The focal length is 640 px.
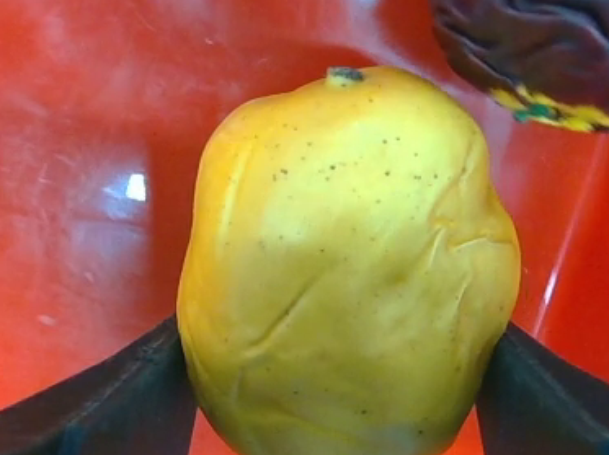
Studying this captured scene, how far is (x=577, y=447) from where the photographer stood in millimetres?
80

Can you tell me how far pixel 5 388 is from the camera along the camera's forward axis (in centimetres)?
16.9

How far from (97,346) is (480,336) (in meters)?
0.100

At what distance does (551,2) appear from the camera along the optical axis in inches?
3.37

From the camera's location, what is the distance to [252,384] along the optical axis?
10.8 cm

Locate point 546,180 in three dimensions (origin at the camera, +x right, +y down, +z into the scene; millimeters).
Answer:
(58, -11, 152)

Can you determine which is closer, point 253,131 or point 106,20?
point 253,131

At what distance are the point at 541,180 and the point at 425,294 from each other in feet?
0.212

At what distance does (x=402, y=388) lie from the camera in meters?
0.107

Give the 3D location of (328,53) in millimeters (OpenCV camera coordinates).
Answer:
(5, -38, 140)

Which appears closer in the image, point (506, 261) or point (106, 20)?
point (506, 261)

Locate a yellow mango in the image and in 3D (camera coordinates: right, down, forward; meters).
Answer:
(343,276), at (0.006, 0.008, 0.100)

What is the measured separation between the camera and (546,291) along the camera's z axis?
6.39 inches

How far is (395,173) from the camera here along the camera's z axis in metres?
0.098

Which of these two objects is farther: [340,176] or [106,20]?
[106,20]

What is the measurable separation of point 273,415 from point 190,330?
21 millimetres

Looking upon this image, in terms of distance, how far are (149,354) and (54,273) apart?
0.056 m

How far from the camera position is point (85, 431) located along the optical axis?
0.271 feet
